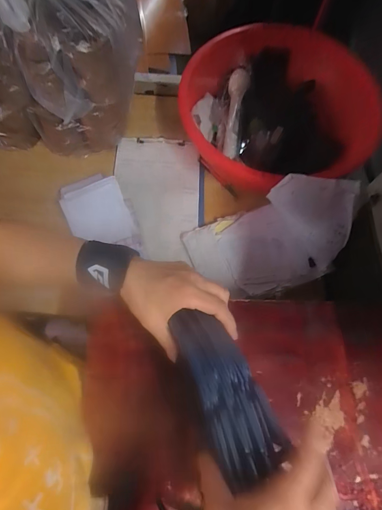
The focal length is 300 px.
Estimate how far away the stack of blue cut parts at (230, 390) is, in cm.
27.2
